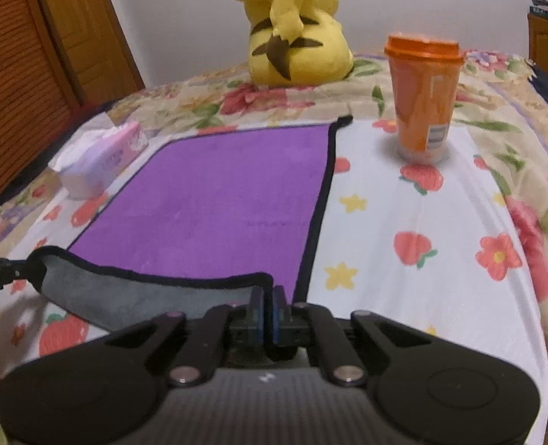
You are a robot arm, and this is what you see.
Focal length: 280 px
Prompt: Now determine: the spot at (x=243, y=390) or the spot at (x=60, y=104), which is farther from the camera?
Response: spot at (x=60, y=104)

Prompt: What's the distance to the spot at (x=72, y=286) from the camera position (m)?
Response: 0.203

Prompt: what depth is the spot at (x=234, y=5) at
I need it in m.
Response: 1.221

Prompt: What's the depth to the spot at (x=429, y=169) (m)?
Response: 0.260

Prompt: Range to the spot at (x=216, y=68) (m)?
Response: 1.549

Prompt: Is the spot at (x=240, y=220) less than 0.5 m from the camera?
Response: yes

